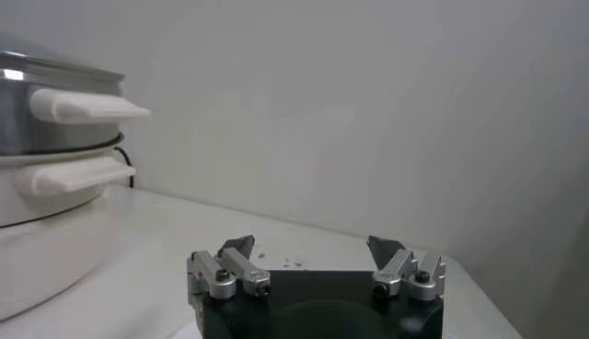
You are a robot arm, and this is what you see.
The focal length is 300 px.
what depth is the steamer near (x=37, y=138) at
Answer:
9.2 in
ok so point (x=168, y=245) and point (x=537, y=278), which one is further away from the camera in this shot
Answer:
point (x=537, y=278)
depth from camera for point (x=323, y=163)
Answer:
22.0 in
